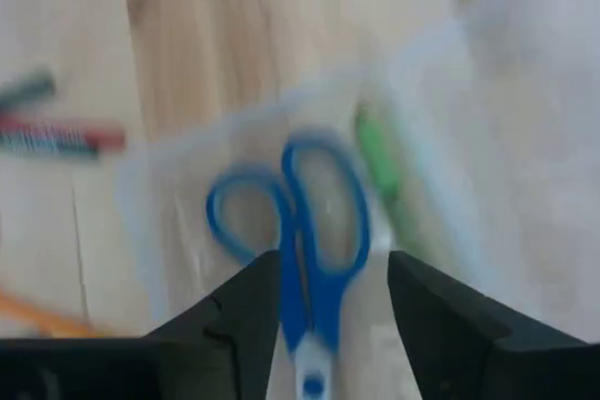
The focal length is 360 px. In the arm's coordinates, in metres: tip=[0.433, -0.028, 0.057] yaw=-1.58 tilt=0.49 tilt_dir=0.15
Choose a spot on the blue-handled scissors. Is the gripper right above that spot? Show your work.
Blue-handled scissors: pixel (299, 240)
Spot straight below the gripper: (335, 258)
Offset right in the picture: about -0.017 m
Offset up in the picture: about 0.009 m
Picture right, in the arm's axes = (cos(yaw), sin(yaw)) = (cos(-1.58), sin(-1.58)) = (-0.009, -1.000)
Picture up, in the arm's axes = (-sin(yaw), cos(yaw)) = (1.000, -0.009)
Move = offset right * picture right + offset up * picture up = -0.017 * (-0.009, -1.000) + 0.009 * (1.000, -0.009) = (0.009, 0.017) m
Goal = tip + move = (0.433, -0.028) + (0.009, 0.017) = (0.442, -0.011) m
Length of the move = sqrt(0.009^2 + 0.017^2) = 0.019 m
Lined up (within 0.02 m)? 0.019 < 0.02, so yes
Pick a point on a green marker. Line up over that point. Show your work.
Green marker: pixel (381, 167)
Spot straight below the gripper: (335, 258)
Offset right in the picture: about 0.024 m
Offset up in the picture: about 0.044 m
Picture right, in the arm's axes = (cos(yaw), sin(yaw)) = (cos(-1.58), sin(-1.58)) = (-0.009, -1.000)
Picture up, in the arm's axes = (-sin(yaw), cos(yaw)) = (1.000, -0.009)
Move = offset right * picture right + offset up * picture up = 0.024 * (-0.009, -1.000) + 0.044 * (1.000, -0.009) = (0.044, -0.024) m
Goal = tip + move = (0.433, -0.028) + (0.044, -0.024) = (0.477, -0.052) m
Length of the move = sqrt(0.044^2 + (-0.024)^2) = 0.050 m
Already lined up (within 0.02 m)? 0.050 >= 0.02, so no
